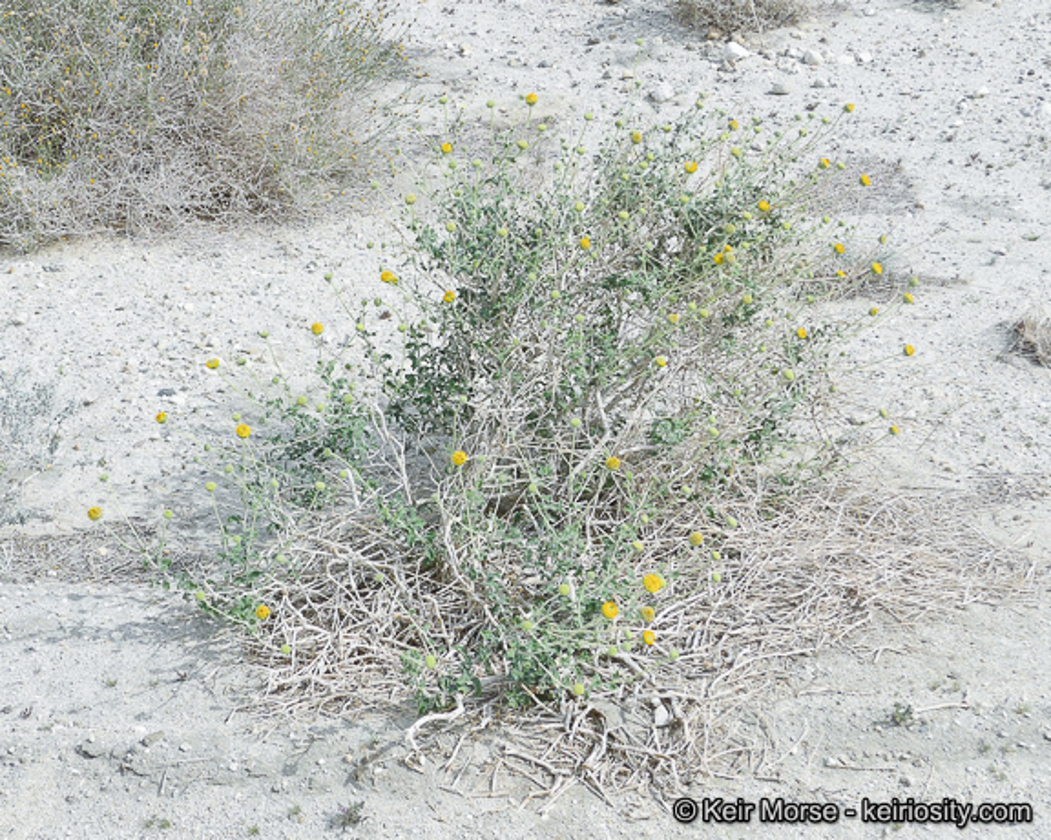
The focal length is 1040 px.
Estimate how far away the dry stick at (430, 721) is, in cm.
256.9
